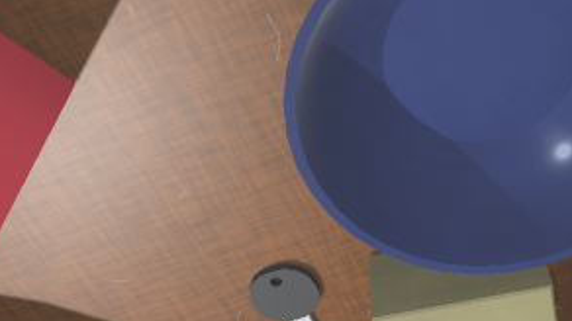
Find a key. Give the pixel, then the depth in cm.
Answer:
[290, 302], 29.5 cm

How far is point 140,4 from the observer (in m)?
0.24

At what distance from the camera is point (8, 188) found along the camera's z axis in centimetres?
21.0

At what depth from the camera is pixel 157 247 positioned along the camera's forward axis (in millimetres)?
288

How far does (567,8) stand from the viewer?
231 millimetres

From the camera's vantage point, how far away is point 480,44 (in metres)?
0.24

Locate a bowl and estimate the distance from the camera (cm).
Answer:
(498, 83), 24.4 cm
